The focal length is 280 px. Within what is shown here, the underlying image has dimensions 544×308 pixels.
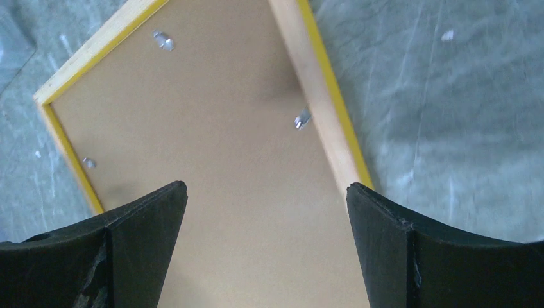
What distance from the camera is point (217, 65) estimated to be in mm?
214

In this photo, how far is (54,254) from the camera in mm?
62

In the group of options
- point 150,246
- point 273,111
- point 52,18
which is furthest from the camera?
point 52,18

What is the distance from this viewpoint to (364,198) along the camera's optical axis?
0.119m

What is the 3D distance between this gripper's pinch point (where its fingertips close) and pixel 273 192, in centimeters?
7.9

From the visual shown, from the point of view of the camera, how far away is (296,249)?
23.5 cm

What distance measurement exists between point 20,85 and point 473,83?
0.499 metres

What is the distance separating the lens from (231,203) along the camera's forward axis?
0.253 m

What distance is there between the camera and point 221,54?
21.0 centimetres

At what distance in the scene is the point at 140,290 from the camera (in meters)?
0.100

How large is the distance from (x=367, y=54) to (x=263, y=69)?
7.1 centimetres

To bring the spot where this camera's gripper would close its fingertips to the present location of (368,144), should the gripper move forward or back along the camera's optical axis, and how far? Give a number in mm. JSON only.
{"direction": "forward", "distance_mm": 31}

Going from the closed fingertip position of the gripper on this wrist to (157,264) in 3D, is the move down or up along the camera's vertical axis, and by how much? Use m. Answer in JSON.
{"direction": "down", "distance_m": 0.027}

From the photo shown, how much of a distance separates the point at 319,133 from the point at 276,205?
74 mm

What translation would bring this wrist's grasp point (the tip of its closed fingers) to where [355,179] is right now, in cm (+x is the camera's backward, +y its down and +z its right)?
(-4.1, -0.1, 5.9)

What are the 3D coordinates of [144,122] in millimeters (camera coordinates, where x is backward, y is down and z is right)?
(-273, -30, -131)

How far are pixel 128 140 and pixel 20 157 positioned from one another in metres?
0.285

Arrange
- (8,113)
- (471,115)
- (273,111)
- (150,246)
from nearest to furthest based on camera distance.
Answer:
(150,246) < (471,115) < (273,111) < (8,113)

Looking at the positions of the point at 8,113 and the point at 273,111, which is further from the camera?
the point at 8,113

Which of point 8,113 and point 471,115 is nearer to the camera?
point 471,115

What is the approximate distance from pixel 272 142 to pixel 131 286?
13.8 centimetres

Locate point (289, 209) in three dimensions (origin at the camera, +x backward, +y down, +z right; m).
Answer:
(-0.225, 0.046, 0.010)

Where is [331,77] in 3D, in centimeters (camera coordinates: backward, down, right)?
(-17.7, -4.8, 3.5)

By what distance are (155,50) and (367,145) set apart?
0.192 m

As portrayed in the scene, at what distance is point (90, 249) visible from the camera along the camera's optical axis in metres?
0.073

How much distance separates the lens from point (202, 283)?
0.314 metres

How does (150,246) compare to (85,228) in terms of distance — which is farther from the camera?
(150,246)
